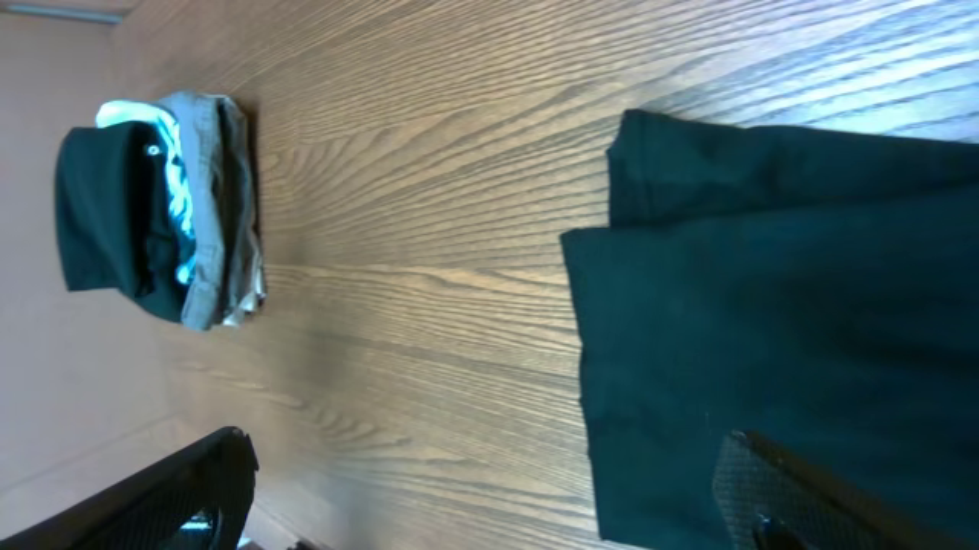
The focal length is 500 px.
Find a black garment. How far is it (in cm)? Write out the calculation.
Pixel: (117, 239)
Edges: (99, 129), (126, 295)
Apparent span = √((126 - 99)² + (295 - 129)²) = 168 px
Actual span ≈ 18.5 cm
Distance = focal length · actual span / apparent span = 500 · 18.5 / 168 = 55.1 cm
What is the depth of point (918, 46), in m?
0.210
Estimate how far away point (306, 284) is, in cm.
53.9
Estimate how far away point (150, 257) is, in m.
0.546
